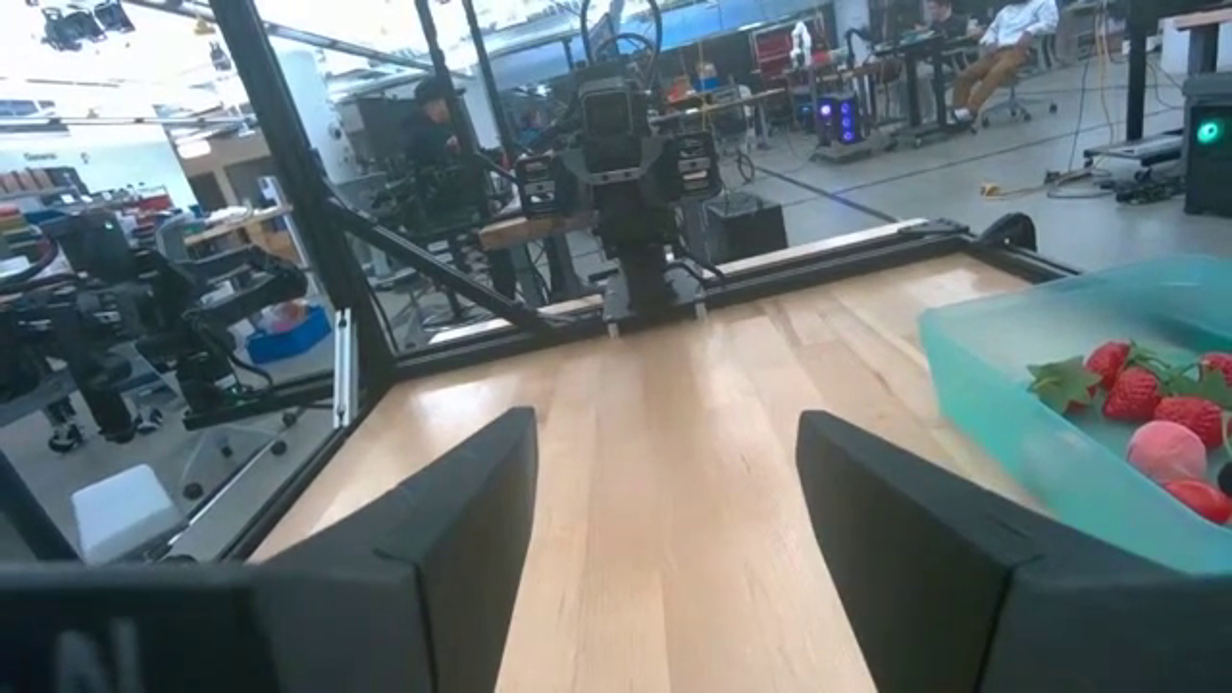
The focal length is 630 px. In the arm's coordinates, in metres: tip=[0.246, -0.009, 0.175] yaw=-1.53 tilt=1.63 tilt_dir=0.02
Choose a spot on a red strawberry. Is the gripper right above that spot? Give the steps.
Red strawberry: at (1130, 401)
Spot straight below the gripper: below the image
Offset right in the image ~ 0.263 m
Offset up in the image ~ 0.242 m
Image right, in the arm's axes = (cos(yaw), sin(yaw)) = (cos(-1.53), sin(-1.53)) = (0.041, -0.999)
Image up, in the arm's axes = (-sin(yaw), cos(yaw)) = (0.999, 0.041)
Move = offset right * image right + offset up * image up = 0.263 * (0.041, -0.999) + 0.242 * (0.999, 0.041) = (0.253, -0.253) m
New position = tip + move = (0.246, -0.009) + (0.253, -0.253) = (0.499, -0.262) m
Distance to move = sqrt(0.253**2 + (-0.253)**2) = 0.358 m
Lined up (within 0.02 m)? 0.358 >= 0.02, so no
